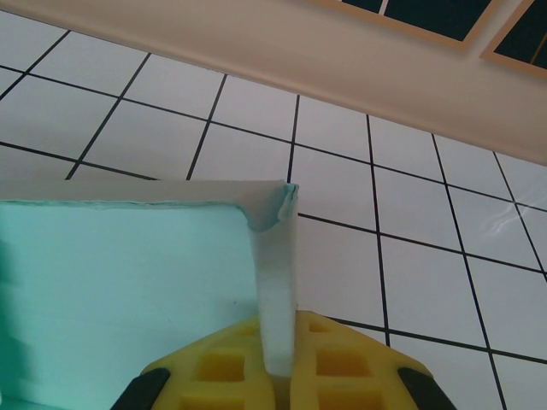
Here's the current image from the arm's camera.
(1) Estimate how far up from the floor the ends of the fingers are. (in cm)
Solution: 17.0 cm.
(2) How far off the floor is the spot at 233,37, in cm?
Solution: 3.3 cm.
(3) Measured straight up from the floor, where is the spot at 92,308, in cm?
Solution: 12.5 cm.
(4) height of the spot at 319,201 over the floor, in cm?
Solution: 0.0 cm.
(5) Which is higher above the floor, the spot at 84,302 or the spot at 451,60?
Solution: The spot at 84,302.
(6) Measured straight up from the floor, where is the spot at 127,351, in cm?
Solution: 11.7 cm.
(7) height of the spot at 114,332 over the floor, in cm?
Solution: 12.1 cm.
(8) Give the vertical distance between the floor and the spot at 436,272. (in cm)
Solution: 0.0 cm.
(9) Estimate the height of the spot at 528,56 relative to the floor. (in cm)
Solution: 11.9 cm.
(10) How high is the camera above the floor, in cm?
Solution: 26.3 cm.
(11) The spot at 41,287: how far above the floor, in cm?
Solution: 12.4 cm.
